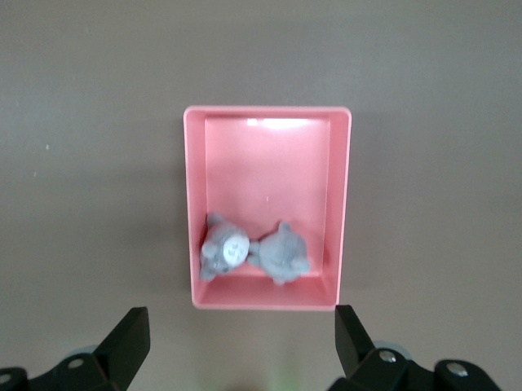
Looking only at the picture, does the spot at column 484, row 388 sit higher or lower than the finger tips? lower
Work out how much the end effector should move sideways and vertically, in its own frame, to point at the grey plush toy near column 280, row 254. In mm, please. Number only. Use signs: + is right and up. [43, -81]
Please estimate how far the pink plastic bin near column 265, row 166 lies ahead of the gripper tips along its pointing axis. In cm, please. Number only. 41.2
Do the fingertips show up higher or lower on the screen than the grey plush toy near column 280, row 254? lower
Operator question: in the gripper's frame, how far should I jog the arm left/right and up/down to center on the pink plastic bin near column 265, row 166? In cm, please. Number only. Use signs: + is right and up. [1.9, 6.7]
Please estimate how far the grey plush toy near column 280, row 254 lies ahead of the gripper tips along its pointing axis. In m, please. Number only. 0.366
